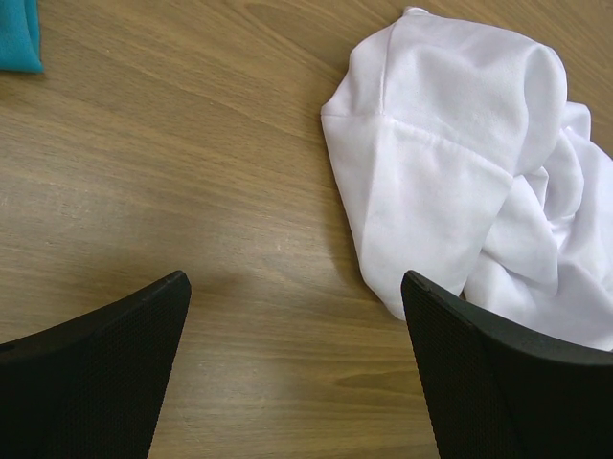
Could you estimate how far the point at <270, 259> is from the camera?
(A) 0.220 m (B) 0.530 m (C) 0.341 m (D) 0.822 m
(A) 0.220 m
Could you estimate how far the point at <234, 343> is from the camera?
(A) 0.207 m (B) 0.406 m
(A) 0.207 m
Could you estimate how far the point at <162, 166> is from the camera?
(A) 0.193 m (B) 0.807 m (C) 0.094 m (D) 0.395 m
(A) 0.193 m
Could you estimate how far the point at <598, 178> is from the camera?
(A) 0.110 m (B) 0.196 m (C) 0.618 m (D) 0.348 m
(D) 0.348 m
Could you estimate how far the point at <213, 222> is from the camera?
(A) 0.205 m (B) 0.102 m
(A) 0.205 m
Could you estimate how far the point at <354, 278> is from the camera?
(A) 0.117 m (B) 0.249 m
(B) 0.249 m
